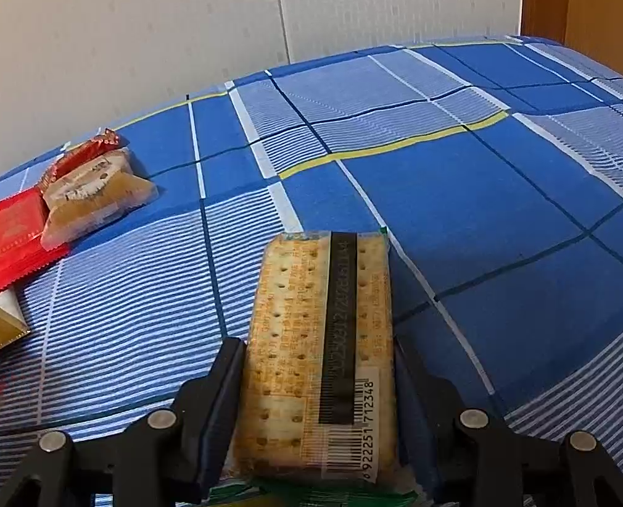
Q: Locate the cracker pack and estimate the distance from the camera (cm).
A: (321, 346), 11.1 cm
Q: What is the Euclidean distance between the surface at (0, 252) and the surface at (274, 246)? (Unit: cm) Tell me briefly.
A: Just about 17.5 cm.
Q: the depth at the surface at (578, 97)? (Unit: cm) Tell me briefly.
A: Close to 25.1 cm.
